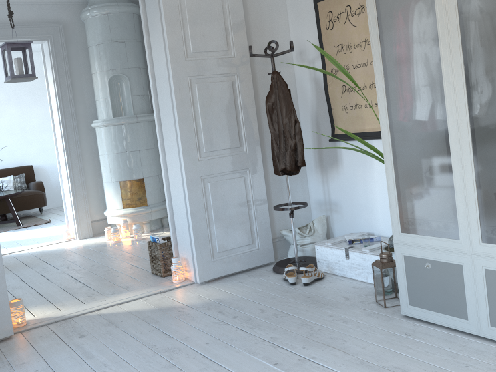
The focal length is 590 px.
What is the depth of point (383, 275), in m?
3.284
